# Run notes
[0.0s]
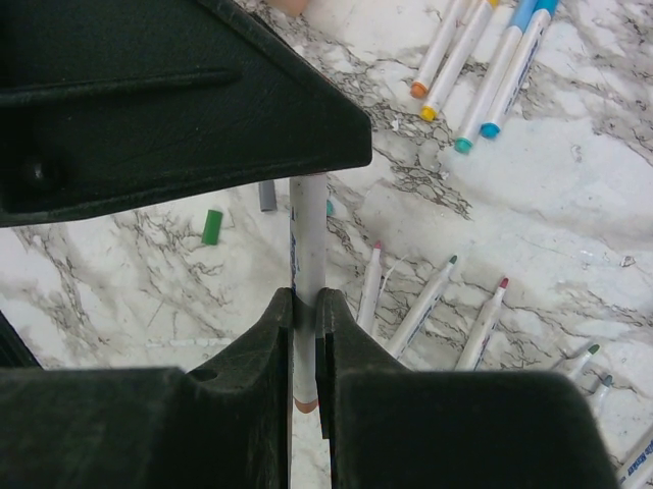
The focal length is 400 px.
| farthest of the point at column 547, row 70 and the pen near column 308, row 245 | The point at column 547, row 70. |
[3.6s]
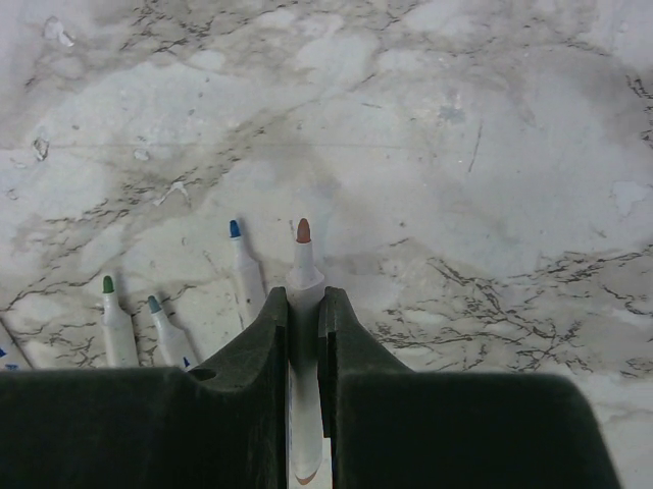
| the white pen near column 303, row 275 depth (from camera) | 14.3 cm. |
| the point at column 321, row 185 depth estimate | 16.6 cm. |
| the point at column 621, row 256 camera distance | 17.4 cm. |
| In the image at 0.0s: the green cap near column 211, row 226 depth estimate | 34.8 cm. |
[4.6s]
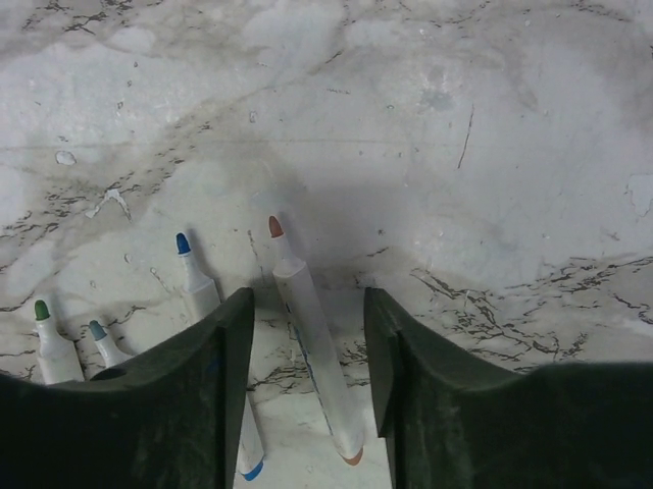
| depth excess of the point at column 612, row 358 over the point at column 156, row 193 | 2.6 cm. |
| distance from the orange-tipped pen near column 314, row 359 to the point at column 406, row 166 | 8.3 cm. |
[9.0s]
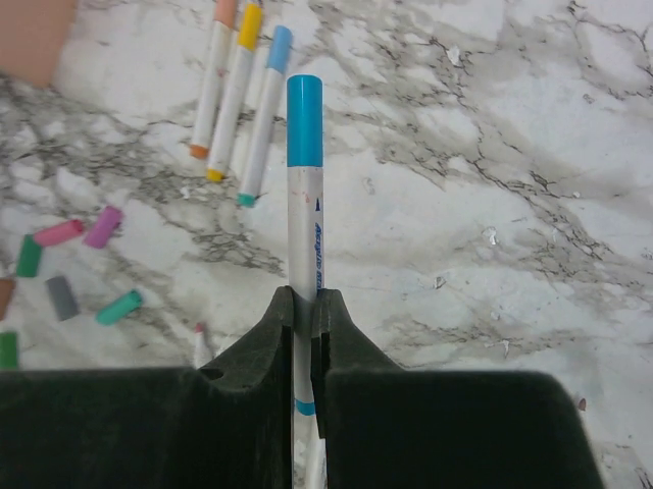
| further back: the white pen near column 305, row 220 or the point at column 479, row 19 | The point at column 479, row 19. |
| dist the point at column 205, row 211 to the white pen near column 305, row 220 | 16.3 cm. |
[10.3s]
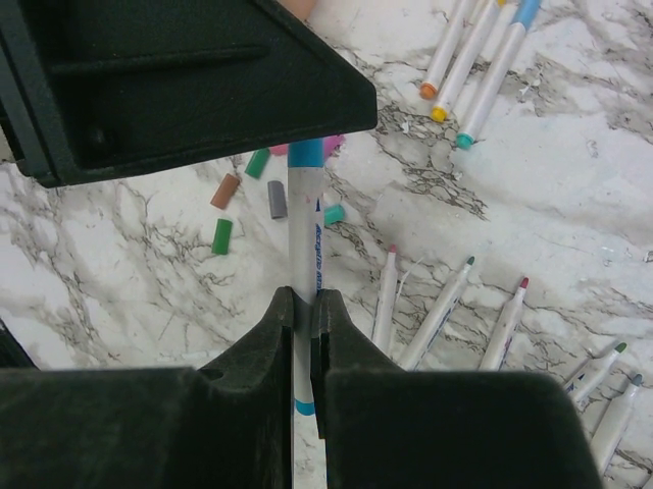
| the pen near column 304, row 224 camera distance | 13.8 cm. |
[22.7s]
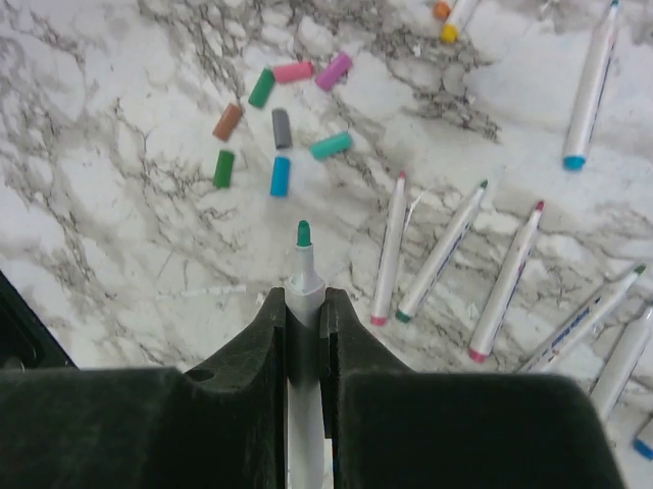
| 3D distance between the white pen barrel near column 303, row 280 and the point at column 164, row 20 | 35.3 cm. |
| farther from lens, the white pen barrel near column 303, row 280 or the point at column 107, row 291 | The point at column 107, row 291. |
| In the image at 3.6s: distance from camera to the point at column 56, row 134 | 16.1 cm. |
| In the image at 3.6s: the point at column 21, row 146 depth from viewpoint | 16.2 cm. |
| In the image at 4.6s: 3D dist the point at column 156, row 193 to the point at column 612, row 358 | 19.2 cm. |
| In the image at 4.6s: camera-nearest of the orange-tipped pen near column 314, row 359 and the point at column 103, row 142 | The point at column 103, row 142. |
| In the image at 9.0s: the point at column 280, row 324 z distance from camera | 10.4 cm. |
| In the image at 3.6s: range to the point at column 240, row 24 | 15.0 cm. |
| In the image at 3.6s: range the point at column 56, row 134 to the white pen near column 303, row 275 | 11.7 cm. |
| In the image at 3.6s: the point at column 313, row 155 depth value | 16.3 cm. |
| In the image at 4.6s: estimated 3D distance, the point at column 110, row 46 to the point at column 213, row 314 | 9.0 cm. |
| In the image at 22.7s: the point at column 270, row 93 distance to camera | 32.9 cm. |
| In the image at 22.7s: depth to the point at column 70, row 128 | 39.5 cm. |
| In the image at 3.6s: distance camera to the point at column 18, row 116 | 15.9 cm. |
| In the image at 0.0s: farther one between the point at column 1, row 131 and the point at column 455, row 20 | The point at column 455, row 20. |
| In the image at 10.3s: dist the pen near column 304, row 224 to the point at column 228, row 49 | 5.9 cm. |
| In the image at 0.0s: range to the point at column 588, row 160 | 27.0 cm. |
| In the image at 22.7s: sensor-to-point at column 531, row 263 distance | 26.4 cm. |
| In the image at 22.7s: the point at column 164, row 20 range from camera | 36.7 cm. |
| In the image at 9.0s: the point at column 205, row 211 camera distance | 28.0 cm. |
